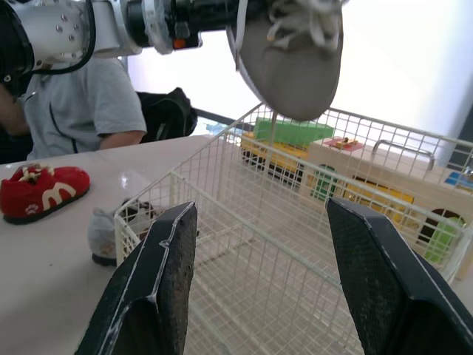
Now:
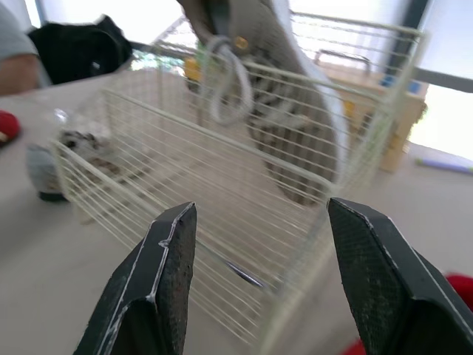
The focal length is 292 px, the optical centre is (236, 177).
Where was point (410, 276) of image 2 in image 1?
on the gripper
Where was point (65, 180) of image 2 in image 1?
[120, 251]
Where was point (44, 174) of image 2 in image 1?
[102, 239]
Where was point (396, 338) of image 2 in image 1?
on the gripper
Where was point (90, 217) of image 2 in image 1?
hidden
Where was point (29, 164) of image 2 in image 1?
[91, 227]
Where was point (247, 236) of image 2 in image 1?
[289, 336]
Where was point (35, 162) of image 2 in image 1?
[96, 226]
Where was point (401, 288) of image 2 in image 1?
on the gripper
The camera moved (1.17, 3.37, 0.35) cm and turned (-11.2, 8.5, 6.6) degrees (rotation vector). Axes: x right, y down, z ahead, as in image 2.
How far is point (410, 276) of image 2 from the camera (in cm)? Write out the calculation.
Same point in image 1: it moves with the camera, so can't triangulate
Depth by eye: about 6.0 cm
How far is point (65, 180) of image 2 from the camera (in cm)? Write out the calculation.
Same point in image 1: (120, 251)
Lens distortion: small
Corrected for the turn = (120, 251) rotated by (11.2, -8.5, -6.6) degrees = (78, 211)
Parallax in y = 211 - 180 = 31 px
Pixels from centre = 211 - 177 = 34 px
Depth = (focal length * move down - pixels from centre * move ahead) / parallax = (292 * 3.37 - 34 * 0.35) / 31 = (984.04 - 11.9) / 31 = 972.14 / 31 = 31.4 cm
